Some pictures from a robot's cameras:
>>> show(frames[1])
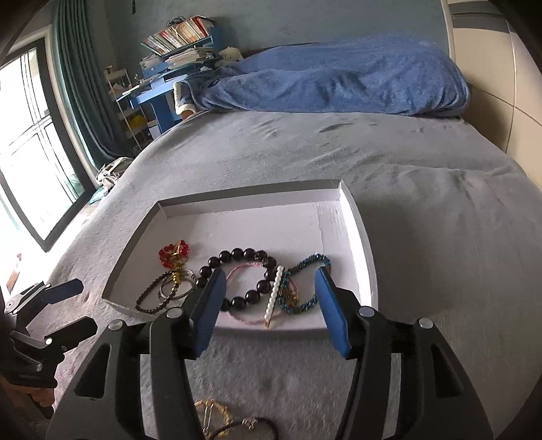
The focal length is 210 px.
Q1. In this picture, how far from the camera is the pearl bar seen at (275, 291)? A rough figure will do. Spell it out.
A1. one hundred eighty-nine millimetres

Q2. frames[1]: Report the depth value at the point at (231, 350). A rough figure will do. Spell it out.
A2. one hundred sixty-three millimetres

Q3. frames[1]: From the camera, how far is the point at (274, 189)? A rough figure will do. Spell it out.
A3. two hundred eighty-three millimetres

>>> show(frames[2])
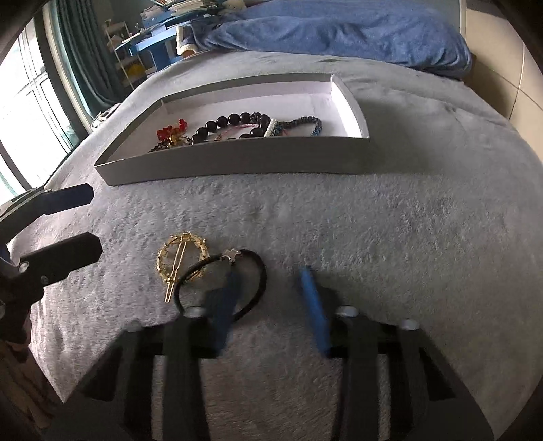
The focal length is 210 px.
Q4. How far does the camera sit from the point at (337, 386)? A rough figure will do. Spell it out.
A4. seventy-seven millimetres

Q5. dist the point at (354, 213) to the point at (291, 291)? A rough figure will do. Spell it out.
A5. seventy-one millimetres

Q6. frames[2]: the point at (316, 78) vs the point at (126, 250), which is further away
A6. the point at (316, 78)

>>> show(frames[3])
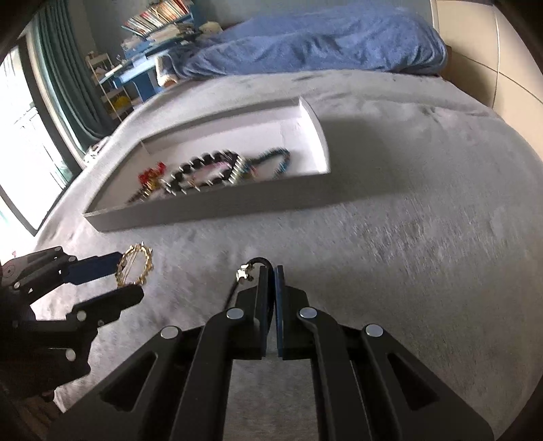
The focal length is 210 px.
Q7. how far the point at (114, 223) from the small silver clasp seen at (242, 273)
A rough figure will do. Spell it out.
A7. one hundred eighty-one millimetres

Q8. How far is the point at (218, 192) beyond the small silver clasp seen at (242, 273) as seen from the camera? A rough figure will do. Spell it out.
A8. thirty-two millimetres

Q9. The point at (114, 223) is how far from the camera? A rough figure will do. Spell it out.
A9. one hundred ninety-eight millimetres

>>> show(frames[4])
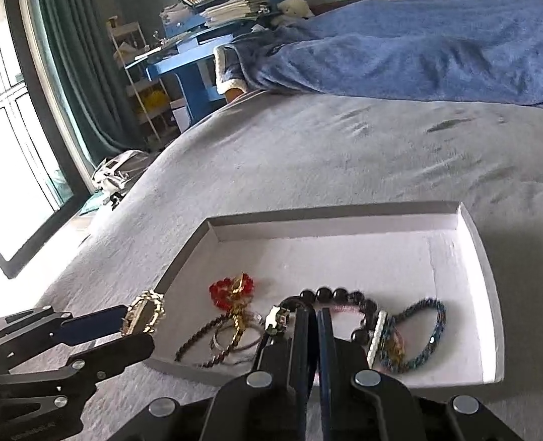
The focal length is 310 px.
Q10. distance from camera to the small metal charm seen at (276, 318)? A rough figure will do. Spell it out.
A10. two hundred fifty-three millimetres

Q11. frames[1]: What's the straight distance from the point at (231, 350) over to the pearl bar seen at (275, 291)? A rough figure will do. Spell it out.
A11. seventy-one millimetres

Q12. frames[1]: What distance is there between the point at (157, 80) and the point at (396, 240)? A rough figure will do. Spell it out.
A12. one thousand six hundred ninety-nine millimetres

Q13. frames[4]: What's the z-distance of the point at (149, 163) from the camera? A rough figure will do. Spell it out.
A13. one thousand six hundred thirteen millimetres

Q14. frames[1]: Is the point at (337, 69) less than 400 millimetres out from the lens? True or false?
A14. false

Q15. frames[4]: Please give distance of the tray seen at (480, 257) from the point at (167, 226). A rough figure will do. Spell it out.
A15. four hundred twenty-three millimetres

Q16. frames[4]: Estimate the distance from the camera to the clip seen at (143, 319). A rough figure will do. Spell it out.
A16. one hundred seventy-five millimetres

